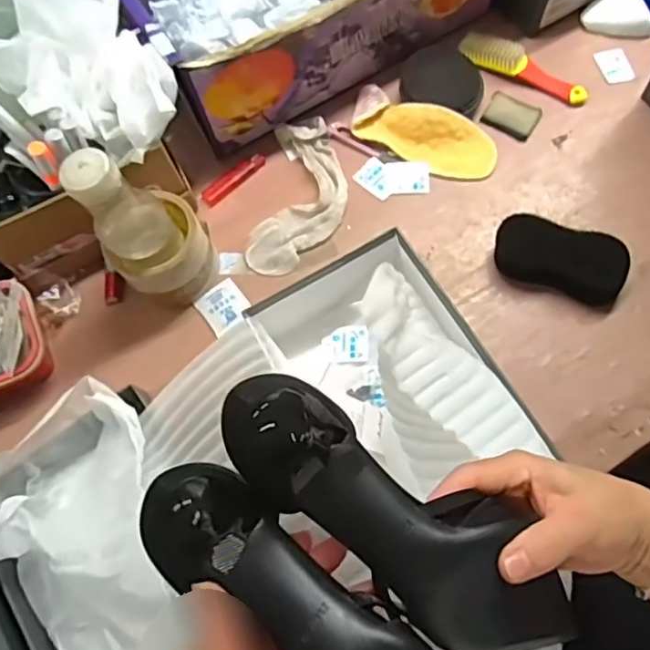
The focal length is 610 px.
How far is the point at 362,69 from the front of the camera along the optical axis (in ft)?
2.210

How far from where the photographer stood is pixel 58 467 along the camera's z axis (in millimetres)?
583

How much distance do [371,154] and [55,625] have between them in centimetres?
52.0

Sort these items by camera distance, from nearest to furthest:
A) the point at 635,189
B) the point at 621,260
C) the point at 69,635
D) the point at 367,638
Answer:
the point at 367,638 → the point at 69,635 → the point at 621,260 → the point at 635,189

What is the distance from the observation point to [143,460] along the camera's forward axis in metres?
0.536

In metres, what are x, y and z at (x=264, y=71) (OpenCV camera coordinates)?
(-0.060, -0.255, 0.596)

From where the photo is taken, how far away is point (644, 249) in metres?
0.598

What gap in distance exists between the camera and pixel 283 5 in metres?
0.569

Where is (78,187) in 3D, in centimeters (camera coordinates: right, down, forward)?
(-18.5, -10.5, 46.7)

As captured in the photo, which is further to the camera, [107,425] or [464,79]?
[464,79]

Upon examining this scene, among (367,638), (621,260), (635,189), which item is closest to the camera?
(367,638)

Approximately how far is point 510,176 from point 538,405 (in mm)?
249

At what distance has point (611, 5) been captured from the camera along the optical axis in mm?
679

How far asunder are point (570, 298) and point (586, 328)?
1.32 inches

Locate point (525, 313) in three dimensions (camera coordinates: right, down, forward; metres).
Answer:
(0.199, -0.012, 0.588)

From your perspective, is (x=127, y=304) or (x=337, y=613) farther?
(x=127, y=304)

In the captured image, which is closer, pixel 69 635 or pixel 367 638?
pixel 367 638

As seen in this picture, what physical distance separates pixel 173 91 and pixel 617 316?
0.469 metres

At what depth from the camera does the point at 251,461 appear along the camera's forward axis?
0.330 meters

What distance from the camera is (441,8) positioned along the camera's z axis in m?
0.658

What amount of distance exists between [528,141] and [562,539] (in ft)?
1.535

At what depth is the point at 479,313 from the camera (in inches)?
23.47

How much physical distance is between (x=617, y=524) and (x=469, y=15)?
1.981ft
